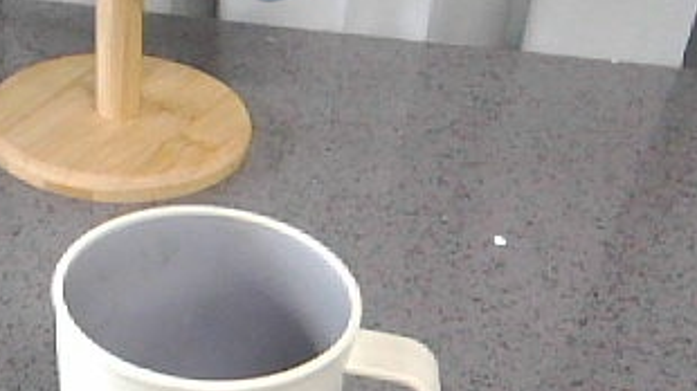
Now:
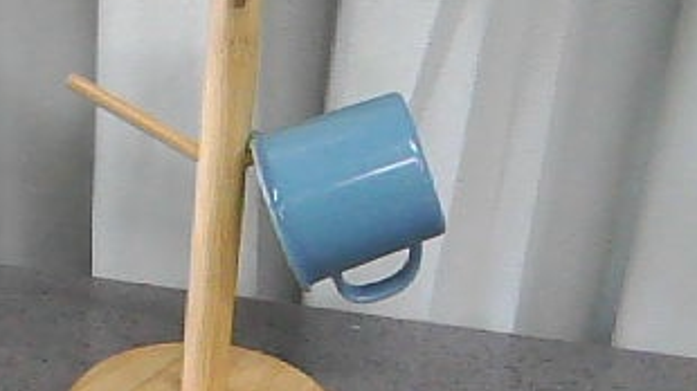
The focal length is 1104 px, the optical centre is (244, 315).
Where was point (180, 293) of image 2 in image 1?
[94, 10]
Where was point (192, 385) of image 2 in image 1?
[105, 84]
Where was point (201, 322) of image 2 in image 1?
[111, 20]
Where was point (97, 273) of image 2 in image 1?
out of view
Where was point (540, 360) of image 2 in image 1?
[450, 66]
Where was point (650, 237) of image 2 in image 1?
out of view
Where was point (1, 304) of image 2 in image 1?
out of view
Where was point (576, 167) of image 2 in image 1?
out of view
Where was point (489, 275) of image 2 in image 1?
out of view
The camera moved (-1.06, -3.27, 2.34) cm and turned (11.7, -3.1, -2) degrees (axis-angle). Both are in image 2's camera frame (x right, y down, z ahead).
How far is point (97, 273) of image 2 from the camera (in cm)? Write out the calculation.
In image 1: out of view, so can't triangulate
Estimated depth: about 69.6 cm
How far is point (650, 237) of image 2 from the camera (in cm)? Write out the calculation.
In image 1: out of view, so can't triangulate
Estimated depth: about 62.3 cm
